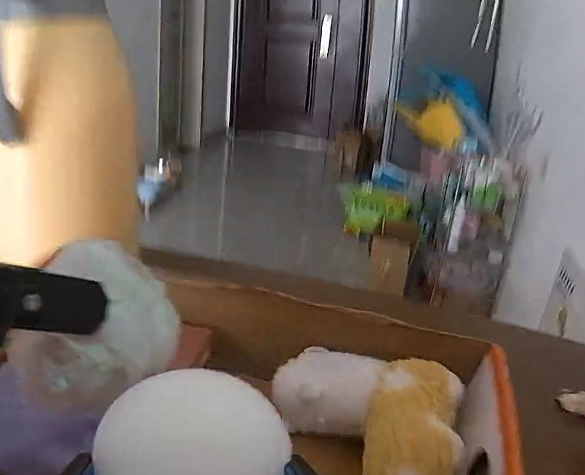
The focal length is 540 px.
From where the camera sits, does the point at column 505, row 384 lie nearer than the lilac cloth @ column 15, row 425? no
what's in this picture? A close view over an open box with plush and other items in it, with a tiled room and a dark door behind.
For the point at column 230, row 13 and the point at column 568, row 245, which is farther from the camera? point at column 230, row 13
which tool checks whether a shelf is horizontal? A spirit level
Depth of the point at column 156, row 125 from the viewer? In meters, please. No need to be exact. 3.5
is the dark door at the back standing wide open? No, the door looks closed.
In terms of distance to the camera, which is greater: the white-and-yellow plush toy @ column 378, row 404 or the point @ column 191, row 469? white-and-yellow plush toy
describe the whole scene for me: An open box in the foreground holds soft white and yellow plush, something purple and a crumpled translucent item, with a smooth white rounded object in front. Behind it is a shiny grey floor leading to a dark door, with colourful clutter along the right side. Something tan stands close by on the left.
